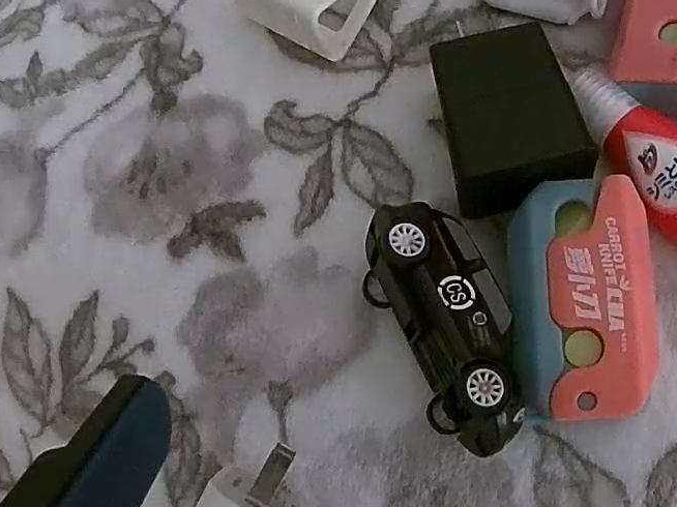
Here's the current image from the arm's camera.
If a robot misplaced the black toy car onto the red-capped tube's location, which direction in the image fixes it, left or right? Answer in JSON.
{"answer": "left"}

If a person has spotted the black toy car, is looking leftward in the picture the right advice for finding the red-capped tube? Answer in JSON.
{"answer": "no"}

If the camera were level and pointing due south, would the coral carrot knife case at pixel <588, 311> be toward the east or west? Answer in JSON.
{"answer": "west"}

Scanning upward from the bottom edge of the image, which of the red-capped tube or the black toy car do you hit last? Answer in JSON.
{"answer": "the red-capped tube"}

